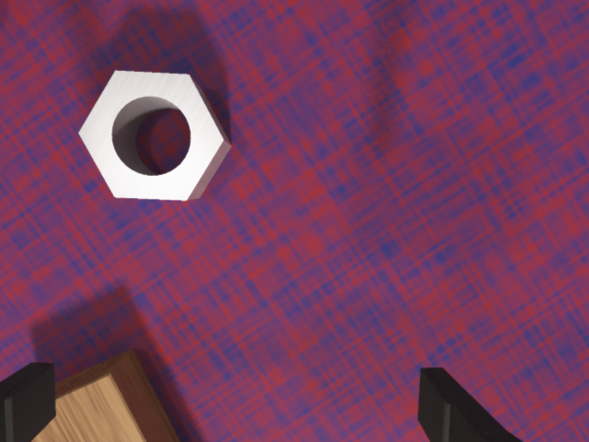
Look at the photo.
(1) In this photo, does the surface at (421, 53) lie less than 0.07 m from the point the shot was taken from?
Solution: no
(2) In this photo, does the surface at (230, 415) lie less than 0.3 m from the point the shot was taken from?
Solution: yes
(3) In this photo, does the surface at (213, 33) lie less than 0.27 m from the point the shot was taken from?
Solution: yes
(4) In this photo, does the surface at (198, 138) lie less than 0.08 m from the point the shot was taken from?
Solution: no
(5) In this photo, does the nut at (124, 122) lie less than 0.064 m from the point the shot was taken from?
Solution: no
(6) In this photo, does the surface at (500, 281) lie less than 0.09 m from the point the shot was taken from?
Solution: no
